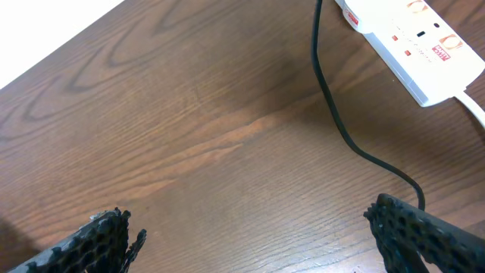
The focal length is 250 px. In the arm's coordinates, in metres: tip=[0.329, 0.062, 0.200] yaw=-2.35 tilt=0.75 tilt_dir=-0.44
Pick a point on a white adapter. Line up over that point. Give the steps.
White adapter: at (435, 64)
Where the gripper would land: (293, 211)
Error right in the picture ~ 0.154 m
Error up in the picture ~ 0.146 m
Picture right, in the arm's axes = (cos(yaw), sin(yaw)) = (cos(-2.35), sin(-2.35)) = (-0.703, -0.711)
Picture up, in the arm's axes = (-sin(yaw), cos(yaw)) = (0.711, -0.703)
Move = error right * picture right + error up * picture up = 0.154 * (-0.703, -0.711) + 0.146 * (0.711, -0.703) = (-0.004, -0.212) m
Goal = tip + move = (0.329, 0.062) + (-0.004, -0.212) = (0.325, -0.150) m
Length of the move = sqrt((-0.004)**2 + (-0.212)**2) = 0.212 m
Lined up before the move (within 0.02 m)? 0.212 >= 0.02, so no
